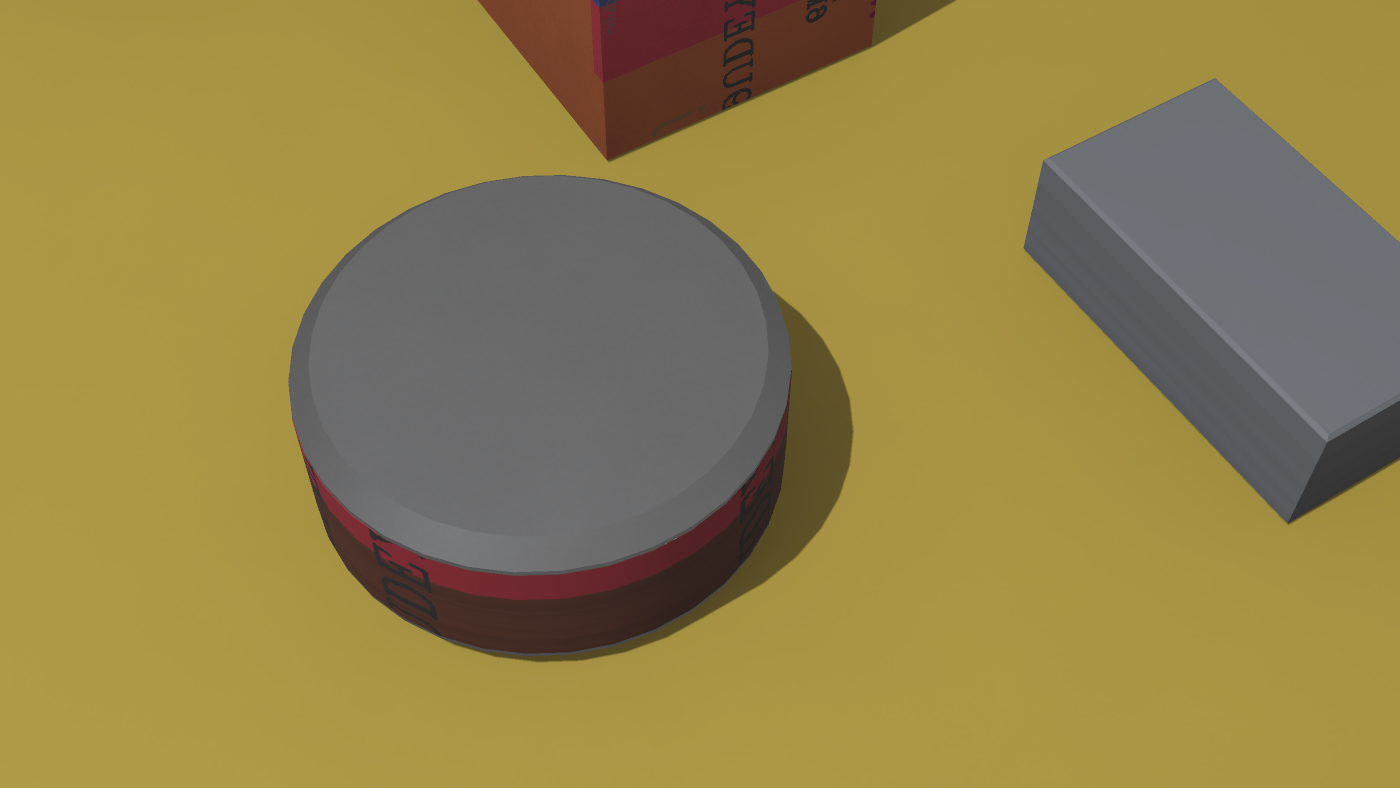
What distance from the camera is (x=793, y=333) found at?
354mm

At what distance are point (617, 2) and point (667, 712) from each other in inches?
5.32

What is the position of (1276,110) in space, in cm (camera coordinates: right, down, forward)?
(12.3, -6.1, 39.1)

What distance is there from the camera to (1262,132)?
1.148 ft

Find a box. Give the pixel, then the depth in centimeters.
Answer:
(1234, 289), 32.6 centimeters

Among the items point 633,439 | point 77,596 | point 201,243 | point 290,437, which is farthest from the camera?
point 201,243

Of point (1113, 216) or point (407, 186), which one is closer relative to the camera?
point (1113, 216)

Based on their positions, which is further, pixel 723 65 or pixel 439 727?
pixel 723 65

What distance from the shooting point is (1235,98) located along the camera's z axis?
35.5cm

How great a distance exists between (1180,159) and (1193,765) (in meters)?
0.115

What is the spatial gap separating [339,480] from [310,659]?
37 mm

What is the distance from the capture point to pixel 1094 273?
0.347 metres

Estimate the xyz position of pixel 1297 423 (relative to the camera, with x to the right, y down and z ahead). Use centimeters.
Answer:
(10.2, 0.5, 31.2)

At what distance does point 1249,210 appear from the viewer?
1.108 feet

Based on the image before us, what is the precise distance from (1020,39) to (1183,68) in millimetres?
36

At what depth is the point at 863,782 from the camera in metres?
0.298

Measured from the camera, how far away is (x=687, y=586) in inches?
11.98

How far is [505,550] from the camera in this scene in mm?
285
